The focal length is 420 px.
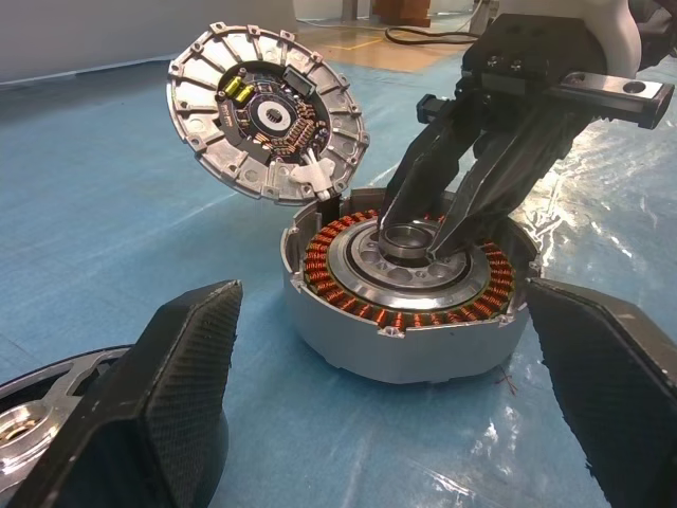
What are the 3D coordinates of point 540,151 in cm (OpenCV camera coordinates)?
(7.4, -4.0, 15.4)

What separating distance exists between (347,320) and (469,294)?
0.046 meters

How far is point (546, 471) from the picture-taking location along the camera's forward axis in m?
0.126

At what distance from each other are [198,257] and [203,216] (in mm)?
41

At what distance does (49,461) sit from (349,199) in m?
0.149

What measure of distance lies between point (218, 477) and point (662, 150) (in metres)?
0.420

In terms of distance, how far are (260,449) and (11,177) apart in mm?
277

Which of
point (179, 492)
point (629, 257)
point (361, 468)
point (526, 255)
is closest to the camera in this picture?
point (179, 492)

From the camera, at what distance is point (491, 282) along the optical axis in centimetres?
14.9

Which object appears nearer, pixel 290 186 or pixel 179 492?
pixel 179 492

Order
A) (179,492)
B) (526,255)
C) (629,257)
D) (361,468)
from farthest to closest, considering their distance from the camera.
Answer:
(629,257), (526,255), (361,468), (179,492)

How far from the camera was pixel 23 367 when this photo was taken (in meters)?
0.149

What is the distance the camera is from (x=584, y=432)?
0.078 metres

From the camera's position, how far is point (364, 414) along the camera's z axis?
0.141 meters

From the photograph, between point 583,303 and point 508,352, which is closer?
point 583,303

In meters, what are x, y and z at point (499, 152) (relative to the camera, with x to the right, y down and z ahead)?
(0.059, -0.039, 0.153)

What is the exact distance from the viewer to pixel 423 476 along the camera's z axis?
0.408 feet

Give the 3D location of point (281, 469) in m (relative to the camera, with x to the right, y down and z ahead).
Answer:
(-0.018, 0.063, 0.124)

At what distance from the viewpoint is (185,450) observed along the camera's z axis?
0.071 m

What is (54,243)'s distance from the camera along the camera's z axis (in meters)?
0.215

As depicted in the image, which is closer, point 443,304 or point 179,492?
point 179,492

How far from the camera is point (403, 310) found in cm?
13.6
